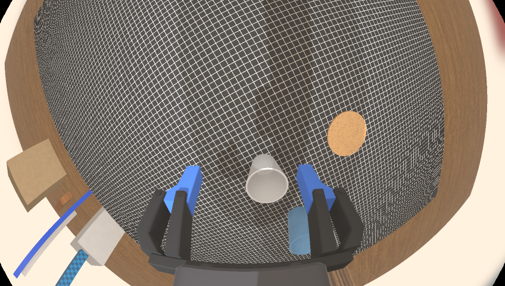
<question>How much do I need to move up or down, in my own frame, to center the gripper on the cup at (298, 230)?</question>
<answer>down by 24.0 centimetres</answer>
<question>Is the coaster at (346, 133) inside 14 centimetres of the manipulator's finger tips? Write 1 for yes and 0 for no.</question>
<answer>0</answer>
<question>Say the move that gets the fingers lined up with the cup at (266, 180).</question>
<answer>right by 3.4 centimetres, down by 16.3 centimetres</answer>
